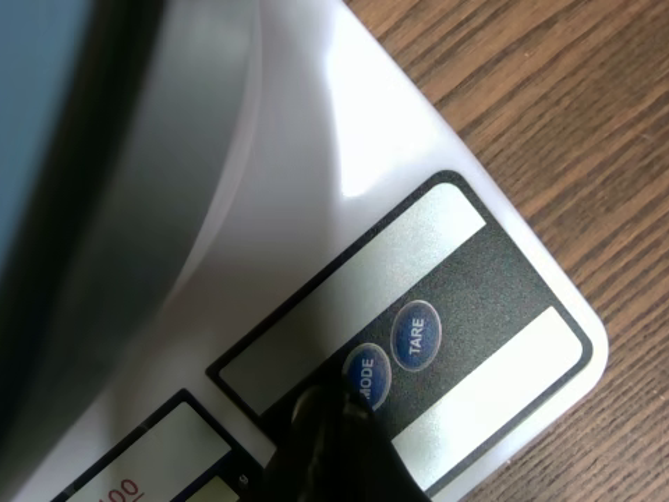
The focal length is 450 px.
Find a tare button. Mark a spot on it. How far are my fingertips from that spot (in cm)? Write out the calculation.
Where the fingertips would meet: pixel (338, 412), depth ≈ 9.5 cm
Tare button: pixel (417, 321), depth ≈ 9.8 cm
Forward = object depth − fingertip depth = 9.8 − 9.5 = 0.3 cm
Right of the fingertips ≈ 1.7 cm
Down from the fingertips ≈ -1.9 cm
Distance = √(forward² + right² + down²) = √(0.3² + 1.7² + (-1.9)²) = 2.6 cm
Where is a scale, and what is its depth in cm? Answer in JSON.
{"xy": [367, 271], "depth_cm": 9.7}
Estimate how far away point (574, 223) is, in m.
0.117
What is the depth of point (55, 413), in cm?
9.5
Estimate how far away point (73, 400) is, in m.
0.095
